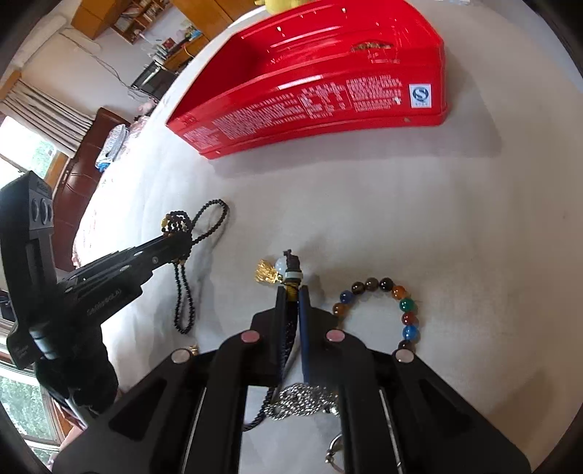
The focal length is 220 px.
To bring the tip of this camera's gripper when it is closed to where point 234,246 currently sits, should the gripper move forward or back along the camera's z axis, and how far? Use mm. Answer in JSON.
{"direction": "forward", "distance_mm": 44}

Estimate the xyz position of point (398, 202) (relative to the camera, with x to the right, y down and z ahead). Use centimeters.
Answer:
(6.5, -2.2, 12.6)

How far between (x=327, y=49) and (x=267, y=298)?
0.31 meters

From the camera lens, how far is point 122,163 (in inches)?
58.31

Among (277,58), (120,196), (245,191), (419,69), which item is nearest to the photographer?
(419,69)

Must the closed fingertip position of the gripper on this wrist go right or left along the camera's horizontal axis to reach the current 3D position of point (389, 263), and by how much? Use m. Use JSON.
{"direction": "right", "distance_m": 0.054}

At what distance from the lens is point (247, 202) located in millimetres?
181

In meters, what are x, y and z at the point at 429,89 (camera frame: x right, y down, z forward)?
(0.087, -0.095, 0.098)

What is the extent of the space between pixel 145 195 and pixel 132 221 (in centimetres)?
4.8

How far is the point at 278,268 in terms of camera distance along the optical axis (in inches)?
5.35

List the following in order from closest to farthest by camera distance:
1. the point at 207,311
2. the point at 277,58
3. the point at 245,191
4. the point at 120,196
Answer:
1. the point at 207,311
2. the point at 245,191
3. the point at 277,58
4. the point at 120,196

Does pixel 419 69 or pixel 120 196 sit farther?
pixel 120 196

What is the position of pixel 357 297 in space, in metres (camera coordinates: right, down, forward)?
(0.037, 0.033, 0.121)

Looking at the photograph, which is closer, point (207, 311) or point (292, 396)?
point (292, 396)

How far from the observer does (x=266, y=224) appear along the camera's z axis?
0.542ft

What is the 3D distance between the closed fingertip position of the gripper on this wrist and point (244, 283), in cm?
4.6

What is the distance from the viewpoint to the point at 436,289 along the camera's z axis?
102 mm

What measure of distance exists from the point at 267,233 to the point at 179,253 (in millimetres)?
76

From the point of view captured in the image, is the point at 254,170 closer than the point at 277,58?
Yes

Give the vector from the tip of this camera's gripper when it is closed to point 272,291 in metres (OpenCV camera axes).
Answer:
(-0.014, -0.002, 0.016)

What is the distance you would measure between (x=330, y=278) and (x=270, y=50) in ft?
1.18

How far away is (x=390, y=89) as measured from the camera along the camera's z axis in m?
0.11

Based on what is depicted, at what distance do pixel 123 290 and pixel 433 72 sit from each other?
0.22 m

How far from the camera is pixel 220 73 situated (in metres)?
0.23

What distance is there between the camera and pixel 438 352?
90mm

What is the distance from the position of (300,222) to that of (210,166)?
0.14 metres

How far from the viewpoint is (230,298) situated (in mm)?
159
